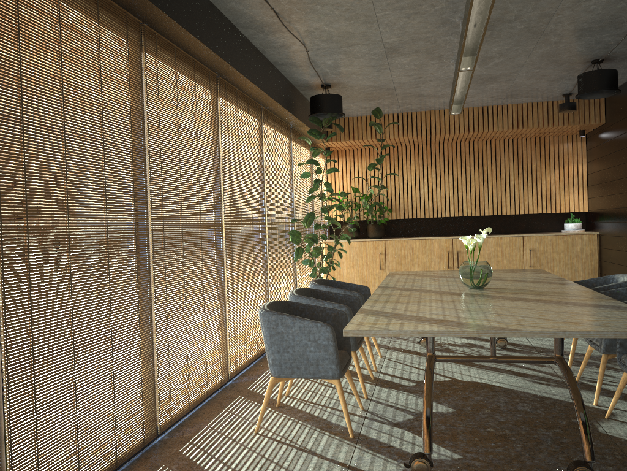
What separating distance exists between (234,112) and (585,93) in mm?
4333

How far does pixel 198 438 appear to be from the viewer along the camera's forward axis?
4.02m

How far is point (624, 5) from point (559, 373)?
3.55 m

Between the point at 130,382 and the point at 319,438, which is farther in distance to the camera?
the point at 319,438

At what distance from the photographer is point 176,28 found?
13.5 feet

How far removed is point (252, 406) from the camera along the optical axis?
4697 millimetres

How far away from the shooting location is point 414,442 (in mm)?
3805

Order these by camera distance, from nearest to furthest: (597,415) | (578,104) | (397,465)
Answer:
(397,465) < (597,415) < (578,104)

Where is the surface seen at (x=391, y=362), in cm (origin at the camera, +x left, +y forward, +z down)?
(-87, 603, 141)

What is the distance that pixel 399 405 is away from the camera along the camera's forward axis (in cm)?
459

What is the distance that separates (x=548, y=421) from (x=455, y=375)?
1.37 m

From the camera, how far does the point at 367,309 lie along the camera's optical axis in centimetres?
390

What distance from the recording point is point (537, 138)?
401 inches

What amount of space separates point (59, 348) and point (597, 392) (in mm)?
4042

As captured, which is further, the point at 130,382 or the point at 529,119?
the point at 529,119

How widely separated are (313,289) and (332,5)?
2665mm

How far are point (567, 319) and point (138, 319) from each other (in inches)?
110

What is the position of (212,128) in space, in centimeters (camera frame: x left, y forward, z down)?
(98, 523, -103)

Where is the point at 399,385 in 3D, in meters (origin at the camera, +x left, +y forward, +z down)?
(-0.82, 5.17, 1.42)

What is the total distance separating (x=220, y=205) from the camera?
5.38 meters

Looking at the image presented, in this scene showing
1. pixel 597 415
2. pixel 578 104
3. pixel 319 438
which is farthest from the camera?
pixel 578 104

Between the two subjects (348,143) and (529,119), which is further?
(348,143)

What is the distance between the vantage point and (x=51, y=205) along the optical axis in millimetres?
2954
